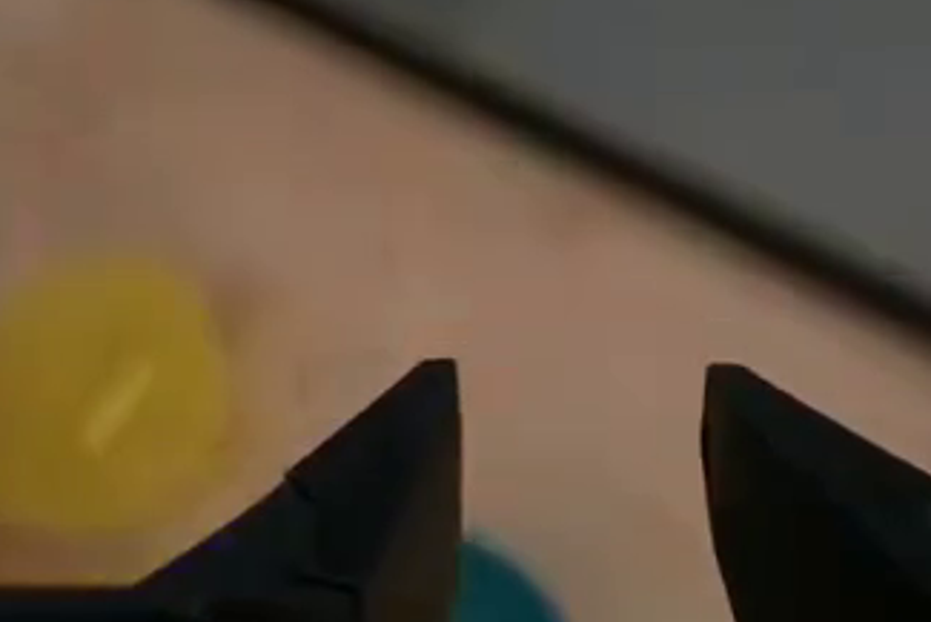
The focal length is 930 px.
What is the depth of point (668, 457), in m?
0.403
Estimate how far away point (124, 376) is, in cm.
42.9
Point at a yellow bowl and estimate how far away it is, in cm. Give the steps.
Location: (81, 402)
Edge pixels: (83, 265), (83, 531)
Apparent size = 531 − 265 = 266 px
Physical size ≈ 12.6 cm
Depth = focal length × physical size / apparent size = 930 × 12.6 / 266 = 44.1 cm
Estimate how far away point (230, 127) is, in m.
0.478
